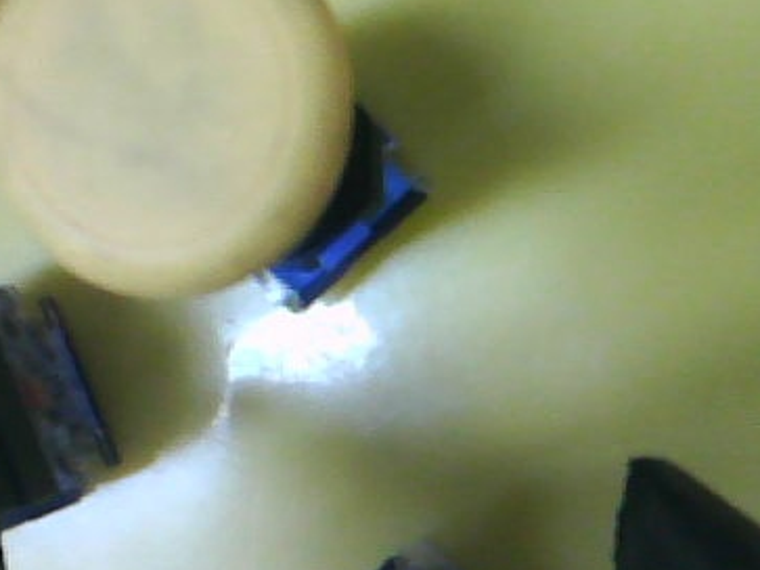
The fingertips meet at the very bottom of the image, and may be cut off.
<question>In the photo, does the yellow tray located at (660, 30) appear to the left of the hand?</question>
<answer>No.</answer>
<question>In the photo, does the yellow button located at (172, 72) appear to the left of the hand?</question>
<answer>Yes.</answer>
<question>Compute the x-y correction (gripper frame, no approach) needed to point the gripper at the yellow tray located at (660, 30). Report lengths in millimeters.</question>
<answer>Move the gripper 54 mm to the right and 48 mm up.</answer>
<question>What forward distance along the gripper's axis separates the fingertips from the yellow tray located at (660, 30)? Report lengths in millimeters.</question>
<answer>71 mm along the approach axis.</answer>
